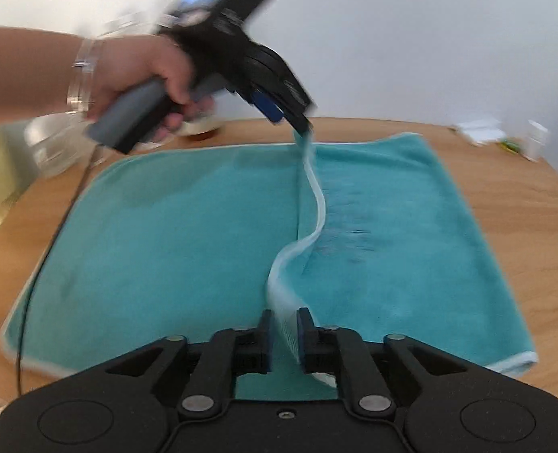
Next: point (226, 153) or point (454, 260), which is closer to the camera?
A. point (454, 260) B. point (226, 153)
Answer: A. point (454, 260)
I need to know: is point (410, 320) nearer the camera than point (150, 264) is?
A. Yes B. No
Answer: A. Yes
quick check: point (323, 294) or point (368, 70) closer to cam?
A. point (368, 70) B. point (323, 294)
Answer: B. point (323, 294)
Estimate the camera's range to point (291, 140).
A. 21 centimetres B. 46 centimetres C. 10 centimetres D. 100 centimetres
Answer: B. 46 centimetres
Measure the straight-line distance from point (291, 140) to point (226, 153).
A. 11 centimetres B. 6 centimetres
Answer: A. 11 centimetres
